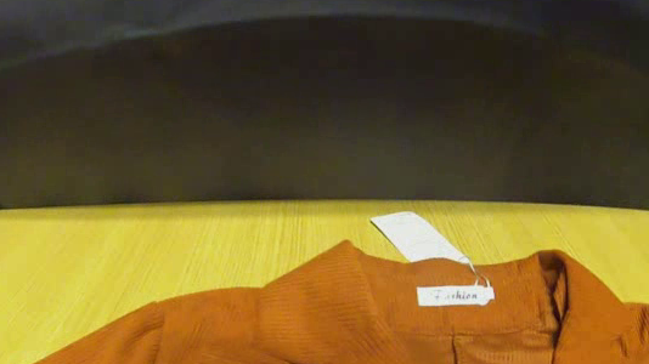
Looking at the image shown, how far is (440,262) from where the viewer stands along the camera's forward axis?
28.3 centimetres

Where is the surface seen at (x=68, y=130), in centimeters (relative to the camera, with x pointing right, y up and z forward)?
(-22.0, 6.2, 29.2)

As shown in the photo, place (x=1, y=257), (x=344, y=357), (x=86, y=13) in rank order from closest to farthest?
(x=344, y=357) < (x=86, y=13) < (x=1, y=257)

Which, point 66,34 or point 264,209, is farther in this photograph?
point 264,209

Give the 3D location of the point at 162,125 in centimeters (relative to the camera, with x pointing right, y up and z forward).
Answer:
(-13.0, 5.7, 30.2)

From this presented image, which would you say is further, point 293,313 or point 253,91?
point 253,91

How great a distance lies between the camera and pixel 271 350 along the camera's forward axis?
0.198 metres

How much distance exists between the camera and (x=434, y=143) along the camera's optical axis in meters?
0.333

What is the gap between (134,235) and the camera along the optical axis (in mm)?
312

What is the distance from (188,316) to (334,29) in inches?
9.61

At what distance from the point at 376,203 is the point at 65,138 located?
29.8 cm

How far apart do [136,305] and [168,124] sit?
169 millimetres

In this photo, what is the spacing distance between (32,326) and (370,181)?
12.28 inches

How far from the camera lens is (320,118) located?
0.312 meters

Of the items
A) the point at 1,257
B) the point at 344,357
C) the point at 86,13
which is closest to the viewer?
the point at 344,357

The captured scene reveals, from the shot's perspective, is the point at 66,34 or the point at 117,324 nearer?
the point at 117,324

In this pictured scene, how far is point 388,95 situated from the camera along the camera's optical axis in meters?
0.301

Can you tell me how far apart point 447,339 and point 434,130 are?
0.186 meters

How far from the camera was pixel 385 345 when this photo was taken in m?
0.204

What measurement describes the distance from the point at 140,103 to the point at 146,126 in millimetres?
26

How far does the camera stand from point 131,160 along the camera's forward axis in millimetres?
326

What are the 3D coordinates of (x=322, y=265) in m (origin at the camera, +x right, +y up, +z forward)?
(0.000, -0.060, 0.249)

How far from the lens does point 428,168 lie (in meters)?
0.350
